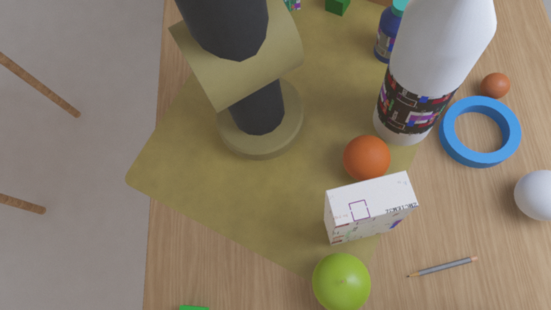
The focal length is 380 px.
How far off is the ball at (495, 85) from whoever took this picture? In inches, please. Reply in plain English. The depth of the ball at (495, 85) is 22 inches.
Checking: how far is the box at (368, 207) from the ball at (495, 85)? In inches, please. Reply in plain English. Measured point to point, the box at (368, 207) and the ball at (495, 85) are 13 inches apart.
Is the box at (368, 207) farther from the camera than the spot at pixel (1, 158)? no
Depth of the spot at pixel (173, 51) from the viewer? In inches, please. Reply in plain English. Seen from the camera, the spot at pixel (173, 51) lies at a depth of 27 inches.
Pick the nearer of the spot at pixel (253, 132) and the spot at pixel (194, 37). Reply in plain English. In the comparison between the spot at pixel (253, 132) and the spot at pixel (194, 37), the closer to the camera is the spot at pixel (194, 37).
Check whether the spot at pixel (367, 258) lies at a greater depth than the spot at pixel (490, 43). no
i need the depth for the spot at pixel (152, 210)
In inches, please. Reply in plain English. The z-distance from the camera to the spot at pixel (152, 210) is 23 inches.
